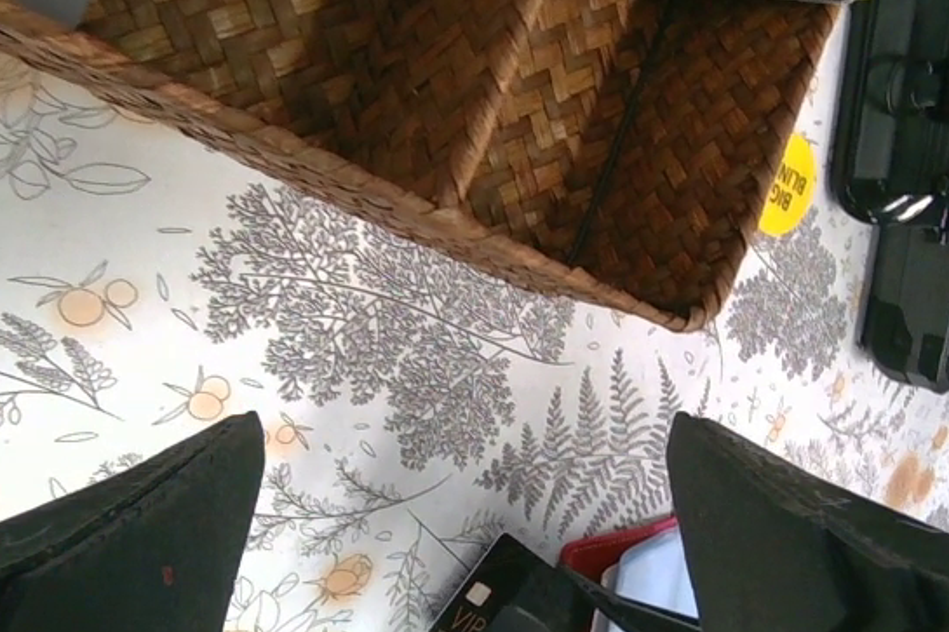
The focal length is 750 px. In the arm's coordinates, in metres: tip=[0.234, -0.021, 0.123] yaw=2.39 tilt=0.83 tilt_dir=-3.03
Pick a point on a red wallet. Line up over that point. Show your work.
Red wallet: pixel (596, 552)
Going straight down, the gripper lands at: (265, 316)
Offset right in the picture ≈ 0.152 m
Offset up in the picture ≈ -0.139 m
Picture right, in the arm's axes = (cos(yaw), sin(yaw)) = (cos(2.39), sin(2.39)) = (-0.731, 0.683)
Picture up, in the arm's axes = (-sin(yaw), cos(yaw)) = (-0.683, -0.731)
Move = offset right · picture right + offset up · picture up = 0.152 · (-0.731, 0.683) + (-0.139) · (-0.683, -0.731) = (-0.016, 0.205) m
Target = tip + move = (0.234, -0.021) + (-0.016, 0.205) = (0.218, 0.184) m
Length of the move = √((-0.016)² + 0.205²) = 0.206 m
Lined up already (within 0.02 m)? 0.206 ≥ 0.02, so no
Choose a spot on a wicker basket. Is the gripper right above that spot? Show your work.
Wicker basket: pixel (396, 53)
Going straight down, the gripper lands at: (265, 316)
Offset right in the picture ≈ 0.036 m
Offset up in the picture ≈ 0.079 m
Picture right, in the arm's axes = (cos(yaw), sin(yaw)) = (cos(2.39), sin(2.39)) = (-0.731, 0.683)
Picture up, in the arm's axes = (-sin(yaw), cos(yaw)) = (-0.683, -0.731)
Move = offset right · picture right + offset up · picture up = 0.036 · (-0.731, 0.683) + 0.079 · (-0.683, -0.731) = (-0.080, -0.033) m
Target = tip + move = (0.234, -0.021) + (-0.080, -0.033) = (0.154, -0.054) m
Length of the move = √((-0.080)² + (-0.033)²) = 0.087 m
Lined up (within 0.02 m)? 0.087 ≥ 0.02, so no
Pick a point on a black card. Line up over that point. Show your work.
Black card: pixel (519, 610)
Going straight down, the gripper lands at: (265, 316)
Offset right in the picture ≈ 0.102 m
Offset up in the picture ≈ -0.148 m
Picture right, in the arm's axes = (cos(yaw), sin(yaw)) = (cos(2.39), sin(2.39)) = (-0.731, 0.683)
Picture up, in the arm's axes = (-sin(yaw), cos(yaw)) = (-0.683, -0.731)
Move = offset right · picture right + offset up · picture up = 0.102 · (-0.731, 0.683) + (-0.148) · (-0.683, -0.731) = (0.027, 0.178) m
Target = tip + move = (0.234, -0.021) + (0.027, 0.178) = (0.261, 0.157) m
Length of the move = √(0.027² + 0.178²) = 0.180 m
Lined up already (within 0.02 m)? 0.180 ≥ 0.02, so no
